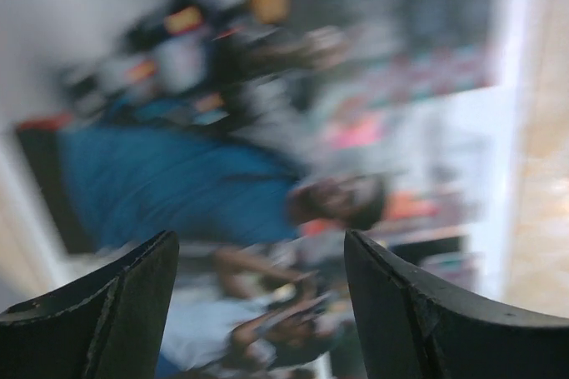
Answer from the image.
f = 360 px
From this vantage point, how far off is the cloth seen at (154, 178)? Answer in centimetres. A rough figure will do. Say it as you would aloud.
Twenty-two centimetres.
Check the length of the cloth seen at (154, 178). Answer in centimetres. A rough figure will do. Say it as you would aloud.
Fourteen centimetres.
